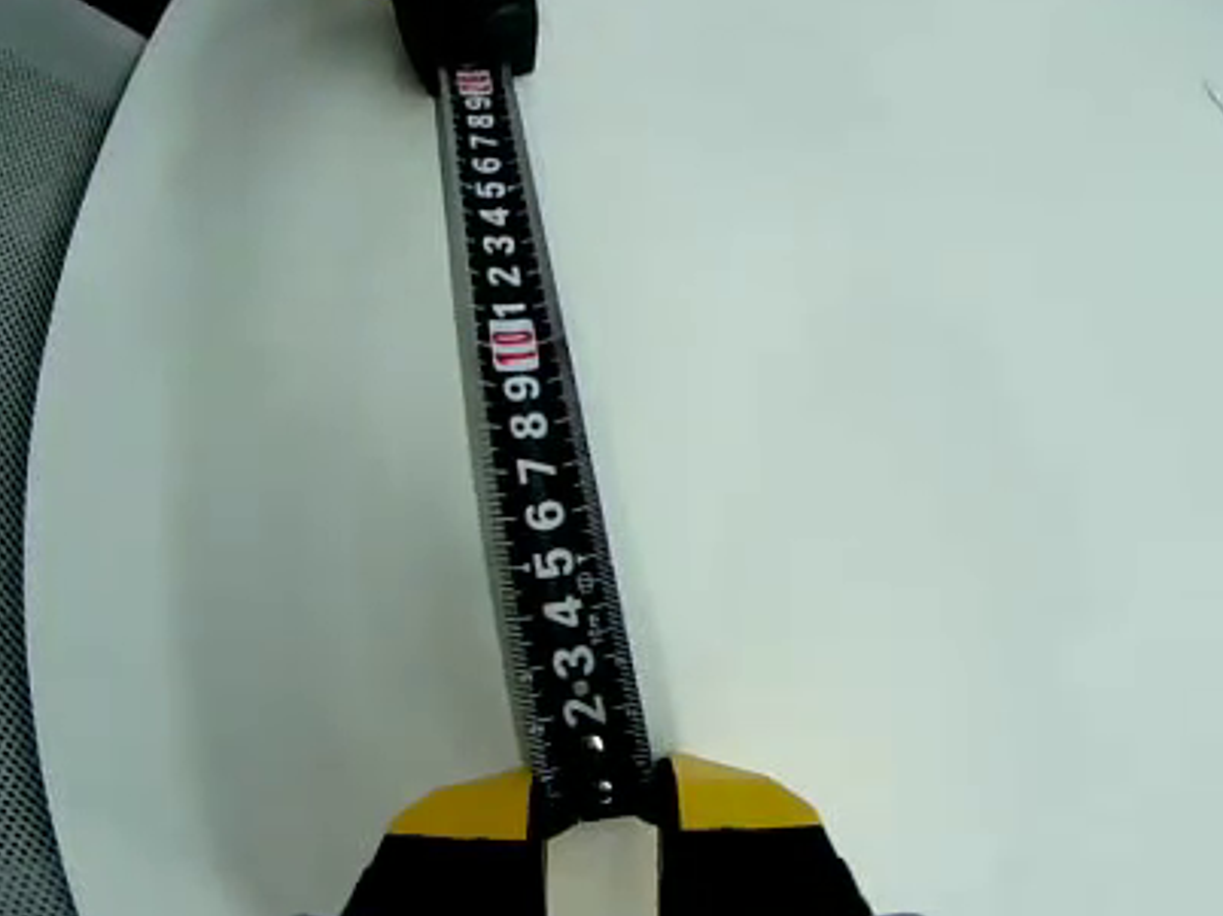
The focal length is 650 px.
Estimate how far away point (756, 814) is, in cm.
8.4
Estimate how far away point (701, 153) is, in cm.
17.1
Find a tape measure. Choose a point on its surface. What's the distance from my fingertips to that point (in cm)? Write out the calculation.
Where the fingertips would meet: at (626, 762), depth ≈ 12.5 cm
Tape measure: at (561, 625), depth ≈ 12.2 cm
Ahead = object depth - fingertip depth = 12.2 - 12.5 = -0.3 cm
Right of the fingertips ≈ -1.3 cm
Down from the fingertips ≈ -3.2 cm
Straight-line distance = sqrt(ahead^2 + right^2 + down^2) = sqrt((-0.3)^2 + (-1.3)^2 + (-3.2)^2) = 3.5 cm
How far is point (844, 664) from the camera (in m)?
0.13
